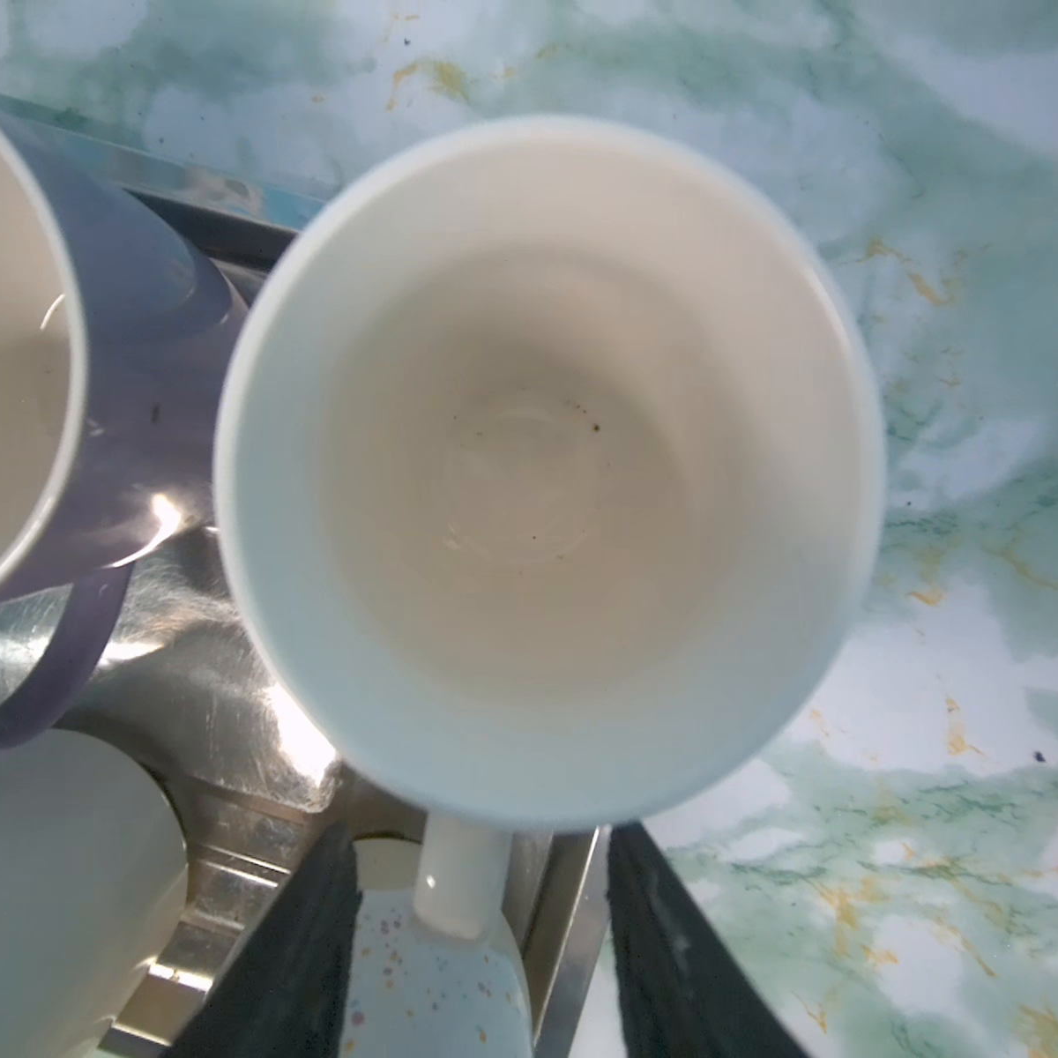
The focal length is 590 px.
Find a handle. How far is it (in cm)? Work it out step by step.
Position in the image: (464, 850)
Edge pixels: (419, 871), (503, 885)
Size in the image = sqrt((503 - 419)^2 + (885 - 871)^2) = 85 px
Physical size ≈ 1.3 cm
Distance = focal length * physical size / size in the image = 590 * 1.3 / 85 = 9.0 cm
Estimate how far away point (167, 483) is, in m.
0.12
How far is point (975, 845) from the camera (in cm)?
17.7
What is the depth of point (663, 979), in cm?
6.8
